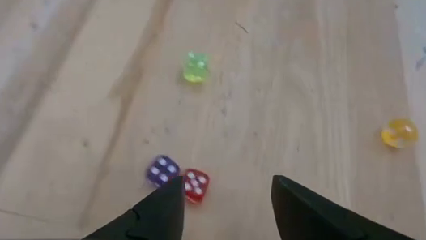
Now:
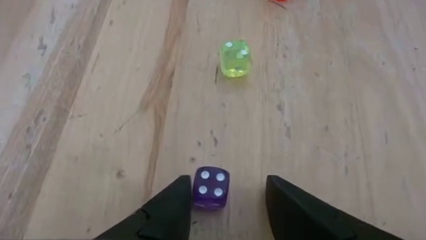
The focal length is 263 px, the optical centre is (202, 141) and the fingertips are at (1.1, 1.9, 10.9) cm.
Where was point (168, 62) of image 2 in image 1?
[141, 59]
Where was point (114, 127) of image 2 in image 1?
[86, 106]
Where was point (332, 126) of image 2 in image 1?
[260, 133]
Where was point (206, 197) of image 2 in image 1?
[155, 178]
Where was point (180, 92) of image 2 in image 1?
[147, 86]
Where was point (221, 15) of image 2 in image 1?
[193, 29]
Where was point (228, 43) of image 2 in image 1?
[191, 54]
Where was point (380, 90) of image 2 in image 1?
[303, 111]
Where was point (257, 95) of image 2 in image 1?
[208, 99]
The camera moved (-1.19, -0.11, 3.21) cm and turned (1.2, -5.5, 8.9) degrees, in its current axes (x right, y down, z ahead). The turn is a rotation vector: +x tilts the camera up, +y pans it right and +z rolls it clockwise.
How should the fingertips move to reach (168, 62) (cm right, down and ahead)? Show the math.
Match in image 1: (141, 59)
Lens distortion: small
Without the rotation = (141, 59) rotated by (-1.2, 5.5, -8.9) degrees = (156, 75)
Parallax in y = 75 - 62 = 13 px
Pixels from centre = 75 - 141 = -66 px
Depth = (focal length * move down - pixels from centre * move ahead) / parallax = (263 * (-0.11) - (-66) * 3.21) / 13 = (-28.93 - (-211.86)) / 13 = 182.93 / 13 = 14.1 cm
Right of the camera = (x - centre x) * depth / focal length = (168 - 202) * 14.1 / 263 = -1.8 cm
Down from the camera = (y - centre y) * depth / focal length = (62 - 141) * 14.1 / 263 = -4.2 cm
Offset = (right, down, depth) - fingertips = (-1.8, -4.2, 14.1) - (1.1, 1.9, 10.9) = (-2.9, -6.1, 3.2) cm
Between the fingers? no
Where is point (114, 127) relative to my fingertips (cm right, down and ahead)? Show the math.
Match in image 1: (86, 106)
Lens distortion: small
Without the rotation = (86, 106) rotated by (-1.2, 5.5, -8.9) degrees = (112, 128)
Parallax in x = 112 - 114 = -2 px, too small to triangulate
Depth by eye ≈ 12.2 cm
Right of the camera = (x - centre x) * depth / focal length = (114 - 202) * 12.2 / 263 = -4.1 cm
Down from the camera = (y - centre y) * depth / focal length = (127 - 141) * 12.2 / 263 = -0.6 cm
Offset = (right, down, depth) - fingertips = (-4.1, -0.6, 12.2) - (1.1, 1.9, 10.9) = (-5.2, -2.5, 1.3) cm
Between the fingers? no
